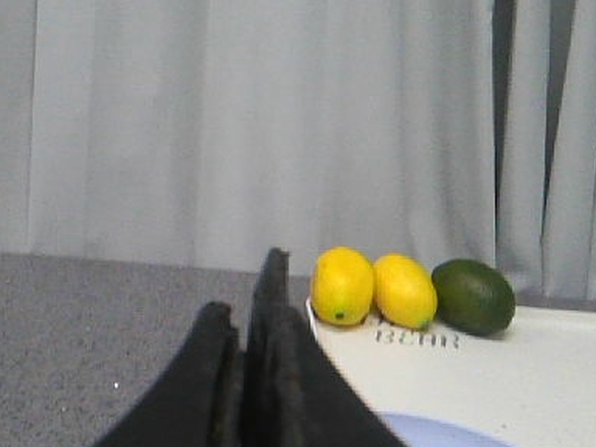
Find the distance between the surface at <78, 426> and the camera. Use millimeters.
528 mm, roughly.

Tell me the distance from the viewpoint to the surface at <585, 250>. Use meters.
0.890 m.

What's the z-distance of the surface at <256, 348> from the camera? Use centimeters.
Roughly 11.8 cm.

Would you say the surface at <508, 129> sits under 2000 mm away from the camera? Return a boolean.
true

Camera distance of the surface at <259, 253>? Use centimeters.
It's 85.6 cm away.

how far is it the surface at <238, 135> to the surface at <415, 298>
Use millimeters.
Around 254 mm.

